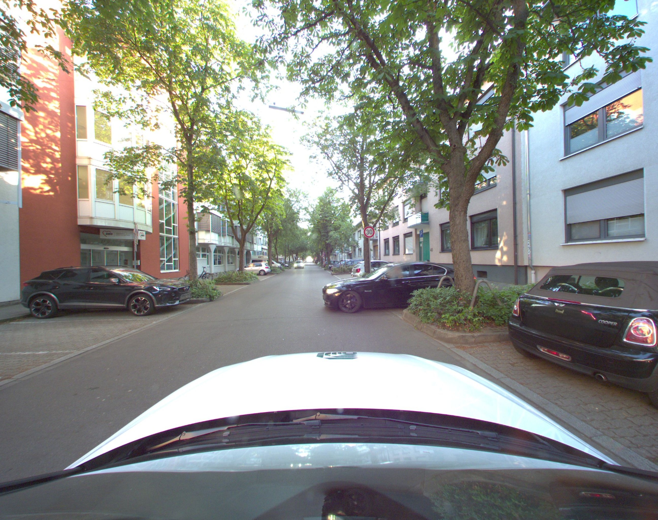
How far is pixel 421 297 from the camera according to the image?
609 centimetres

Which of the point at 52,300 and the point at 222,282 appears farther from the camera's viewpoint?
the point at 222,282

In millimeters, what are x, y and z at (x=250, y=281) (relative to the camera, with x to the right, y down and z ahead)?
(-5887, 1636, 17389)

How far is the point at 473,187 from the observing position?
4882 mm

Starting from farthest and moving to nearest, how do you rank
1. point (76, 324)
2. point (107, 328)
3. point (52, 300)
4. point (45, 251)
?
point (45, 251) → point (52, 300) → point (76, 324) → point (107, 328)

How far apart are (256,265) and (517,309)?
90.0 feet

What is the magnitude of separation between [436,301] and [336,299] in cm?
311

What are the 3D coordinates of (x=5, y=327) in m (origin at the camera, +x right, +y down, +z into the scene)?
(-8.45, 1.75, 6.35)

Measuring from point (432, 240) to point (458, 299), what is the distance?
13965 mm

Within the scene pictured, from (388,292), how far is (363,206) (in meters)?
7.17

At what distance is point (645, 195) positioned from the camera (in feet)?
21.6

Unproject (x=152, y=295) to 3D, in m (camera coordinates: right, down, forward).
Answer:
(-5.60, 1.12, 7.62)

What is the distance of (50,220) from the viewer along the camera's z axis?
34.6ft

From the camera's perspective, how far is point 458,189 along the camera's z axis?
17.0 feet

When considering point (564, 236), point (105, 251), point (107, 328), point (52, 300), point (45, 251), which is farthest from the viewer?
point (105, 251)

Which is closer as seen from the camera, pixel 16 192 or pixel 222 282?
pixel 16 192

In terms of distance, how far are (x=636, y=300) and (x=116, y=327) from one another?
952 centimetres

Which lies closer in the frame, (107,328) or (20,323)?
(107,328)

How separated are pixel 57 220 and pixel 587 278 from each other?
17.2 metres

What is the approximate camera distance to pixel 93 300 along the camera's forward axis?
24.2 feet

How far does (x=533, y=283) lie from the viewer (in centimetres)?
361

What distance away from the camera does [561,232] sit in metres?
8.83

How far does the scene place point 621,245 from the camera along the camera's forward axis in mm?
7138
